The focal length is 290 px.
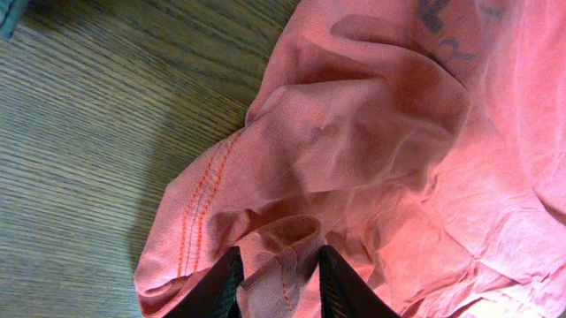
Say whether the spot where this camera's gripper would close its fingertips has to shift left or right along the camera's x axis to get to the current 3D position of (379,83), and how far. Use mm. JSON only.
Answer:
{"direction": "right", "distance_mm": 50}

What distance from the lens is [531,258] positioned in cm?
33.1

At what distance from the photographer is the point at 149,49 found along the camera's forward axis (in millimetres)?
110

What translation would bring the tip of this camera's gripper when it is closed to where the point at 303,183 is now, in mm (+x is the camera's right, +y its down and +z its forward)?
(11, -22, 46)

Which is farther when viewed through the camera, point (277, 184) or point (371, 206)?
point (371, 206)

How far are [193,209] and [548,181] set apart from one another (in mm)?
338

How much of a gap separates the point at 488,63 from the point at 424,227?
123 millimetres

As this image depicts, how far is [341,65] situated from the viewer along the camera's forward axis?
136mm

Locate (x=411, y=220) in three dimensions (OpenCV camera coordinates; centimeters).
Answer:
(9.5, 4.5, 21.2)

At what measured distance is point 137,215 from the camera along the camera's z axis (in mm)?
131

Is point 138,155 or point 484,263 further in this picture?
point 484,263

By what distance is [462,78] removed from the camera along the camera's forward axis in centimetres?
16.5

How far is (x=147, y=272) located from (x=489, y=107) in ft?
0.746

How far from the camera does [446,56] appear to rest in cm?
15.5

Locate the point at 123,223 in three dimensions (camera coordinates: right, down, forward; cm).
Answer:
(-7.3, 2.9, 13.0)

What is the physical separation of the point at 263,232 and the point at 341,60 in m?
0.088

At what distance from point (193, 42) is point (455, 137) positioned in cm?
15.6

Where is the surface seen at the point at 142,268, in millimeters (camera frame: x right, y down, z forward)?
(-67, 51, 135)

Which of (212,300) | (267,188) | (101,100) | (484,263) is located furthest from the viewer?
(484,263)

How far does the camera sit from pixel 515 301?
36.1cm

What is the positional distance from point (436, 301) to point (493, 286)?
96mm

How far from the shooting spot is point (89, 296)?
0.445 ft

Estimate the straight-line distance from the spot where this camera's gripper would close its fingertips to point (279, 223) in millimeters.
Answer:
40

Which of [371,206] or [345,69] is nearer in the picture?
[345,69]

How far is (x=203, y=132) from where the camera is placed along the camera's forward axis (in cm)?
13.0

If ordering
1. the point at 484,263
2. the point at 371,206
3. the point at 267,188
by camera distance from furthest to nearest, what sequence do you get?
the point at 484,263 > the point at 371,206 > the point at 267,188

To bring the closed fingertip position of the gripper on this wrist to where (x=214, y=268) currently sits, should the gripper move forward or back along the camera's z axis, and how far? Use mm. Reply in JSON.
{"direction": "back", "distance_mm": 19}
